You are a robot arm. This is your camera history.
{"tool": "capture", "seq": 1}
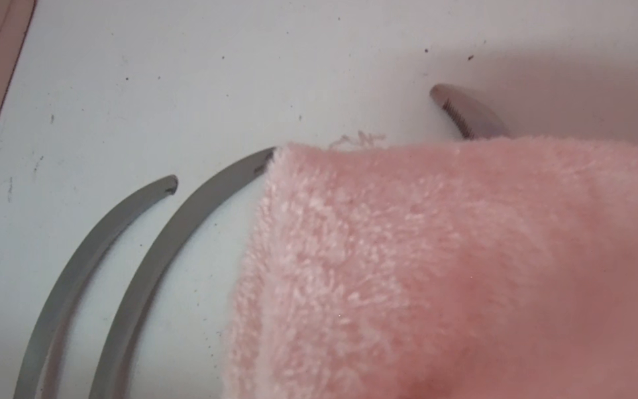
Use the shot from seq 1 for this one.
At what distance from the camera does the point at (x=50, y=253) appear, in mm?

The point at (x=50, y=253) sits about 292 mm away.

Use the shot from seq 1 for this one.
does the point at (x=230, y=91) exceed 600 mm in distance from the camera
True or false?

False.

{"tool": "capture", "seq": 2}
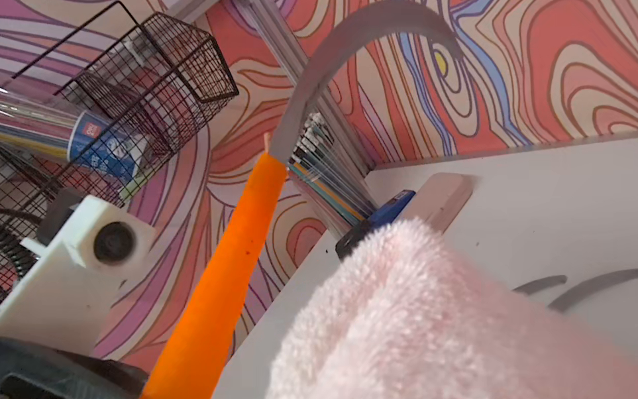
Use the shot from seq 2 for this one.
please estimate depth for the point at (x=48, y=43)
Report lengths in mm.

Its depth is about 669 mm.

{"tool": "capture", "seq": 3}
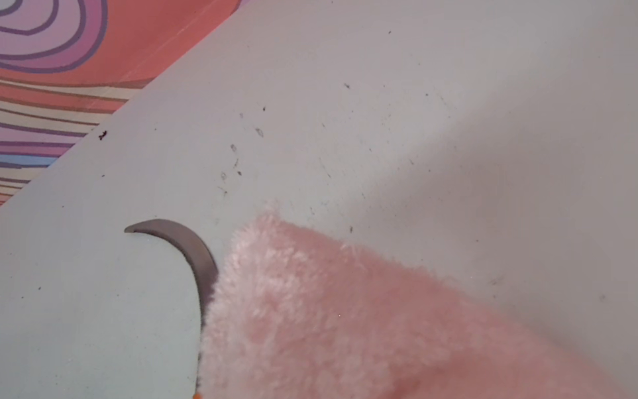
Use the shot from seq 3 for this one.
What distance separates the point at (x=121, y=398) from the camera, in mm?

295 mm from the camera.

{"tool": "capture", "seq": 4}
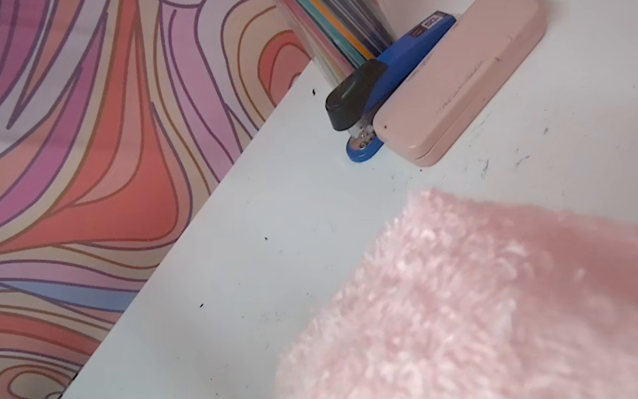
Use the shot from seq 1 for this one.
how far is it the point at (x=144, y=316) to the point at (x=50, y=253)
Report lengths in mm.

It's about 95 mm.

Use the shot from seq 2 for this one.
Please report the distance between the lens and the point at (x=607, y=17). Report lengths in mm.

478 mm or so.

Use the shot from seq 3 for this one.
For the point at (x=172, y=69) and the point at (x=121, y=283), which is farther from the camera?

That would be the point at (x=172, y=69).

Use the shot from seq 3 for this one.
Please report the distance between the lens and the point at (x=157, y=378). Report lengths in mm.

The point at (x=157, y=378) sits about 287 mm away.

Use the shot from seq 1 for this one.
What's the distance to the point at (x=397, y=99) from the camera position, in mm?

I'd say 195 mm.

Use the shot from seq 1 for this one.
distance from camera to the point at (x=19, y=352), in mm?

Somewhere near 282 mm.

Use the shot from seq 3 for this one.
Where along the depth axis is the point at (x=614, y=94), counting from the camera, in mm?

Roughly 228 mm from the viewpoint.

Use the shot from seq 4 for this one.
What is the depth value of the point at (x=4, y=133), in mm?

The camera is 514 mm from the point at (x=4, y=133).

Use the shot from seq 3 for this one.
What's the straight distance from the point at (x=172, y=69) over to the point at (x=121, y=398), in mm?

They're about 297 mm apart.

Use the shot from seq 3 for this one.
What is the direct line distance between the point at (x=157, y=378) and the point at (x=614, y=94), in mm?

Looks like 310 mm.

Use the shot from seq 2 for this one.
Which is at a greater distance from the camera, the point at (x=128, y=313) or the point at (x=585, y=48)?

It would be the point at (x=128, y=313).

